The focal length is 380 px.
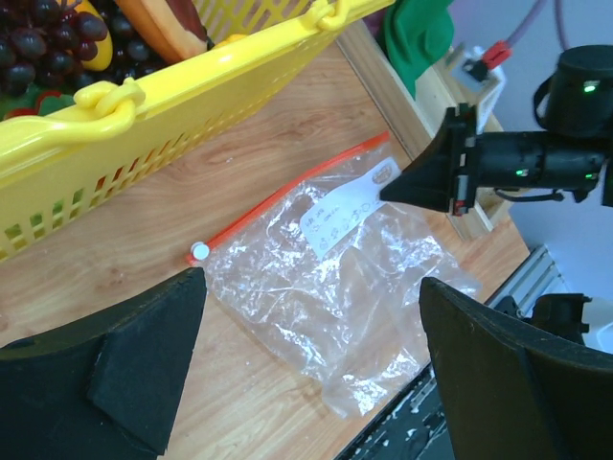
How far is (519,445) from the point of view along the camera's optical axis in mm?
76

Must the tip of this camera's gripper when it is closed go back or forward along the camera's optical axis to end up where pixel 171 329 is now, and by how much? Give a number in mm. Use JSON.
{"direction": "back", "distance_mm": 34}

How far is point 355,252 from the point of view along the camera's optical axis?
1.554ft

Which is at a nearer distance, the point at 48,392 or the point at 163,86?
the point at 48,392

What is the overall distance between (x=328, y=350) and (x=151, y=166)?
0.276 m

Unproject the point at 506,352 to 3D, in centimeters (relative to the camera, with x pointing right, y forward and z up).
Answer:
(4.2, 8.1, -2.6)

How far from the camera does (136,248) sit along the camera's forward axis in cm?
36.1

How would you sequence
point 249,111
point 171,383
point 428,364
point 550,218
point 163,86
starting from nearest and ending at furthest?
point 171,383 → point 163,86 → point 249,111 → point 428,364 → point 550,218

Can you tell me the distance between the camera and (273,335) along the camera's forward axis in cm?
40.8

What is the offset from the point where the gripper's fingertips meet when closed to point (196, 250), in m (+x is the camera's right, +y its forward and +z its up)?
(-0.110, 0.208, 0.002)

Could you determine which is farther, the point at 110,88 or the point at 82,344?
the point at 110,88

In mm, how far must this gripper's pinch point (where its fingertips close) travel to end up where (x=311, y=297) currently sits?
304

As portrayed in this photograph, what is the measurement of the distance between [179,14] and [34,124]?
0.297m

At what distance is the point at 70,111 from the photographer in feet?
0.455

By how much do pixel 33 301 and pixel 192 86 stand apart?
0.824 feet

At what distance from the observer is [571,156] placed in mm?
336

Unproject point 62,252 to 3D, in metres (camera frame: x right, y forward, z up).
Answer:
(-0.221, 0.327, -0.017)

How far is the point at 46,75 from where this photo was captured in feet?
0.889

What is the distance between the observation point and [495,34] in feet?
2.289

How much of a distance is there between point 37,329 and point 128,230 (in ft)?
0.363

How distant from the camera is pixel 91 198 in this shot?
0.300 meters

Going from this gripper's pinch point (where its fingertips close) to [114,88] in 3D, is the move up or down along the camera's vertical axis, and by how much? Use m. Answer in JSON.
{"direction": "up", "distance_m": 0.074}

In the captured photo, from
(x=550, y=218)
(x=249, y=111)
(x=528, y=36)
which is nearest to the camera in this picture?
(x=249, y=111)

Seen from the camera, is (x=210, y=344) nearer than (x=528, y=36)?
Yes

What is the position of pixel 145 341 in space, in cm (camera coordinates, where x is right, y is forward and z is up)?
(-4.4, 9.7, -2.8)

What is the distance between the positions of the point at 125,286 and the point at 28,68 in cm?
18.8

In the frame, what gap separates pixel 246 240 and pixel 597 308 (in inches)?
17.49
